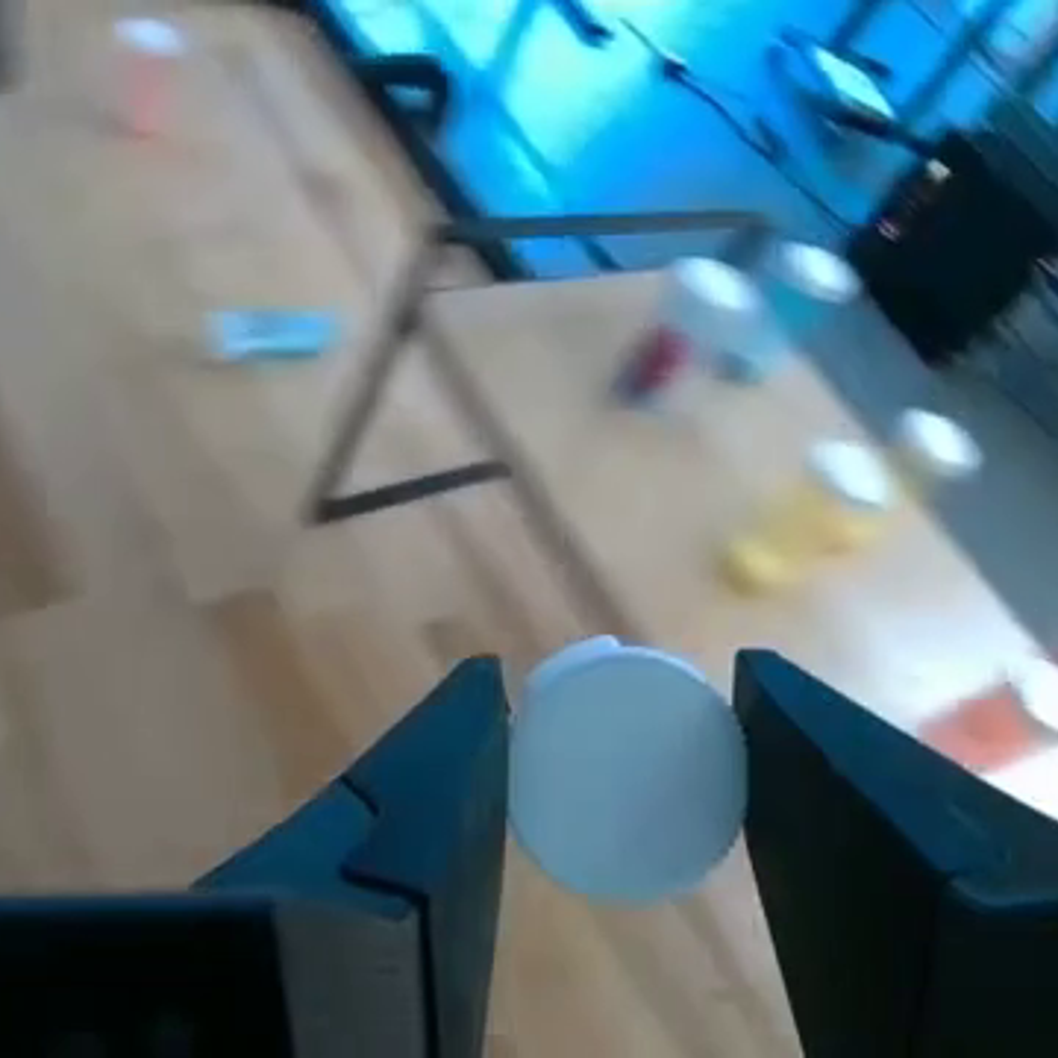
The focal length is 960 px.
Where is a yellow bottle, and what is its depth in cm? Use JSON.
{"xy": [821, 518], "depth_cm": 32.7}
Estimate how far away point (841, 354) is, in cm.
254.8
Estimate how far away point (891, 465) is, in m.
0.370
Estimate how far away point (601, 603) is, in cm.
33.0
